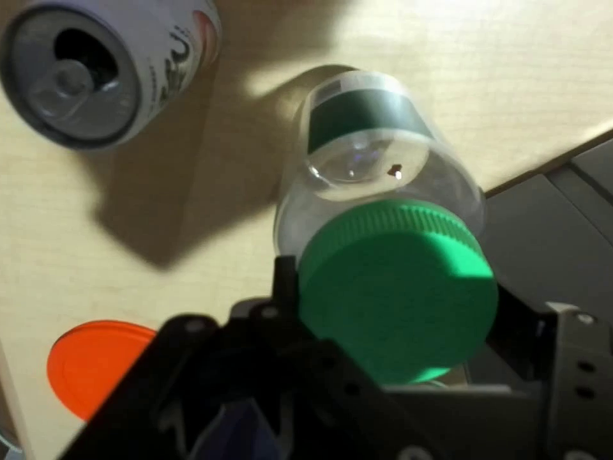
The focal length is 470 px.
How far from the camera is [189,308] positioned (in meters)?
0.419

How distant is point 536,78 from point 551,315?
0.237m

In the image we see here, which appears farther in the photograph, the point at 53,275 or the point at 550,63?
the point at 53,275

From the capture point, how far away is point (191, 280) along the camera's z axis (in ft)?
1.325

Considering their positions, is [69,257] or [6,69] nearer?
[6,69]

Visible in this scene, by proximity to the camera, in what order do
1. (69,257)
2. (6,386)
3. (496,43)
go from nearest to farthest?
(496,43), (69,257), (6,386)

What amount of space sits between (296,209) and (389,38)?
0.576 feet

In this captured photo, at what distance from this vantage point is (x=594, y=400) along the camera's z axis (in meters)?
0.086

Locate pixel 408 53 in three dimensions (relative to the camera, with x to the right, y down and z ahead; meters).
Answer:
(0.066, -0.113, 0.303)

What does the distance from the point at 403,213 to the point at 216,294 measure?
29.7 cm

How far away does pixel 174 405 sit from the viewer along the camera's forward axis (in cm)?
9.1

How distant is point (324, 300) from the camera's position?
14.1cm

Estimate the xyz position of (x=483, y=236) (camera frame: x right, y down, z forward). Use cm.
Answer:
(11.8, 0.5, 31.7)

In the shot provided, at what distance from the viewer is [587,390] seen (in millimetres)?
89

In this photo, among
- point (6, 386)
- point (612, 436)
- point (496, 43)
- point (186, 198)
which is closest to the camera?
point (612, 436)

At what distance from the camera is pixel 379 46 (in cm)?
30.1

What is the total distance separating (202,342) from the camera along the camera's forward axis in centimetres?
10.8

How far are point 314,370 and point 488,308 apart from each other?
0.070 meters

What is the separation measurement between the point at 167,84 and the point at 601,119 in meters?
0.285

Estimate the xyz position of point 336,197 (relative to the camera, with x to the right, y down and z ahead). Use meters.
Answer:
(0.011, -0.012, 0.171)

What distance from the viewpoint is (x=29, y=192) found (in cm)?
36.5

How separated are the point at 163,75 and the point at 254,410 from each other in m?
0.345

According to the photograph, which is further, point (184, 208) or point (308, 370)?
point (184, 208)
